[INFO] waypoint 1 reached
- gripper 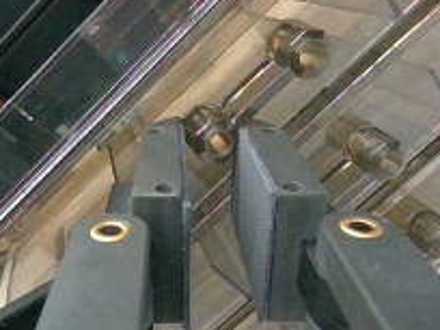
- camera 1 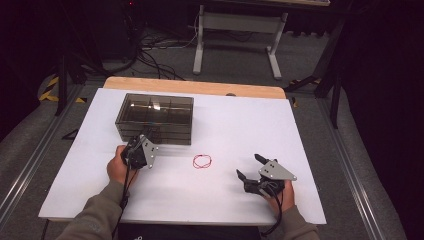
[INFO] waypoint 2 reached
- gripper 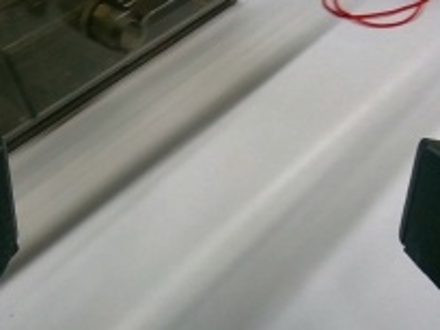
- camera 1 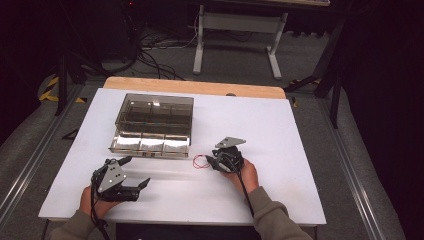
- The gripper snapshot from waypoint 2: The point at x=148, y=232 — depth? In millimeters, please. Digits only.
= 164
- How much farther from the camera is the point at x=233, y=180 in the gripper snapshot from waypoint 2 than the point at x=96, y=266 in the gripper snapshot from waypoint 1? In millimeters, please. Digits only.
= 111
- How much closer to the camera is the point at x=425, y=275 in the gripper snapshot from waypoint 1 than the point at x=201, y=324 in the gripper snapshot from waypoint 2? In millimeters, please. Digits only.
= 72
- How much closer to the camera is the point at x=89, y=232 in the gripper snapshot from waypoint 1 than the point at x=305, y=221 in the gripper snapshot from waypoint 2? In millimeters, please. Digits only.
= 88
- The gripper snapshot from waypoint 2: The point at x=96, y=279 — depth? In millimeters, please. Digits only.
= 152
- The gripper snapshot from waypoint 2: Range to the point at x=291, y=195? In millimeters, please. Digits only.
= 170
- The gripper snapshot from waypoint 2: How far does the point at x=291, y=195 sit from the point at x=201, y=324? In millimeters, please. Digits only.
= 58
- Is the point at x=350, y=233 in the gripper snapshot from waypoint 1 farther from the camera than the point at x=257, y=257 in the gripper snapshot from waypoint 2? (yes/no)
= No.
